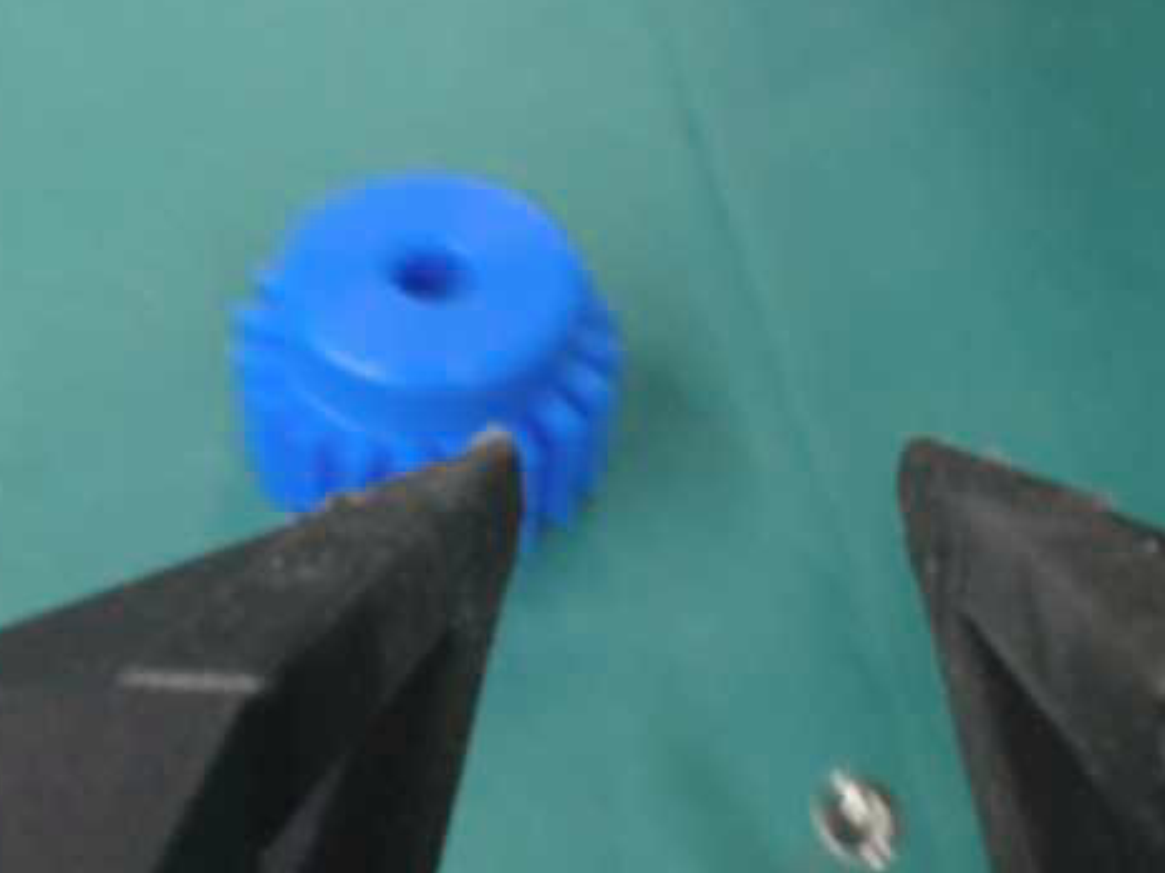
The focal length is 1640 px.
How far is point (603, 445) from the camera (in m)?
0.29
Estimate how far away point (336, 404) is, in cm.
26.2
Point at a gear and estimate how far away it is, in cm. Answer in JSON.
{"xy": [427, 354], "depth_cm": 26.1}
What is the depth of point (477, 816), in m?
0.25
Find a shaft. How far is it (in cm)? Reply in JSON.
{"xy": [856, 821], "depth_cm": 25.1}
